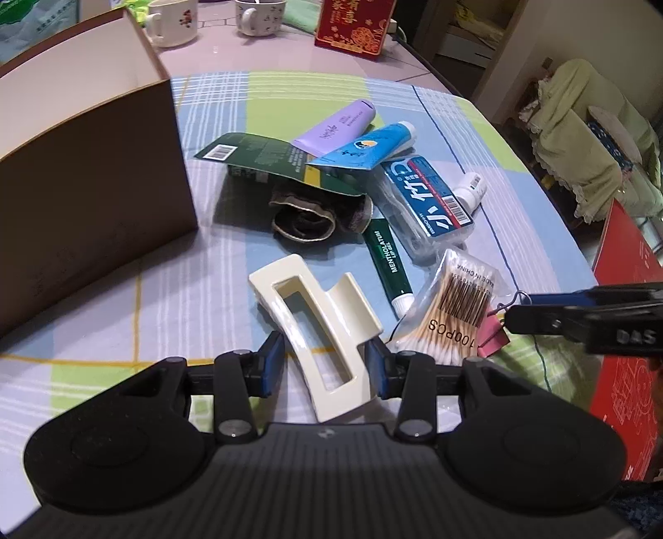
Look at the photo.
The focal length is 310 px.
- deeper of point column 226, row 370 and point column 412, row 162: Point column 412, row 162.
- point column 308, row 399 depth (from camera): 7 in.
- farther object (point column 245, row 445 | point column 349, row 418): Point column 349, row 418.
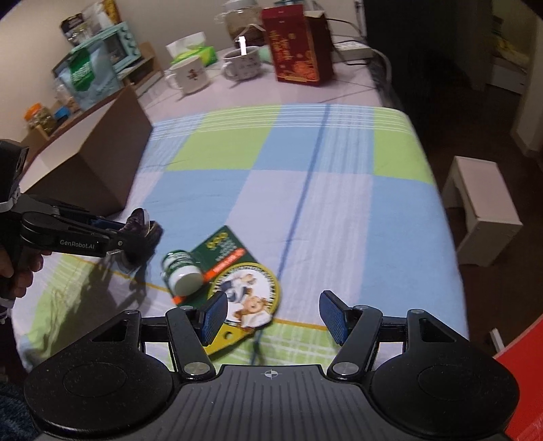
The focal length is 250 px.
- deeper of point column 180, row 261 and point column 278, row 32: Point column 278, row 32.
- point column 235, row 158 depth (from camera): 13 in.
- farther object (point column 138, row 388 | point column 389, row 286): Point column 389, row 286.
